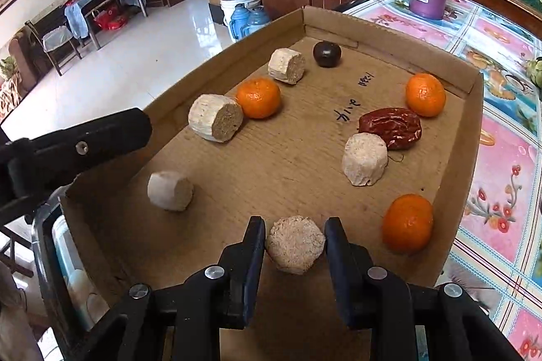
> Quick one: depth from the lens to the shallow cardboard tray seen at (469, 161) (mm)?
Around 127mm
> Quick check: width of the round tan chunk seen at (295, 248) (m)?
Around 0.026m
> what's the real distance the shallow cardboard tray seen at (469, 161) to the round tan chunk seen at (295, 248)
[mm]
Around 114mm
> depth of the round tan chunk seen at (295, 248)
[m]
Around 0.107m
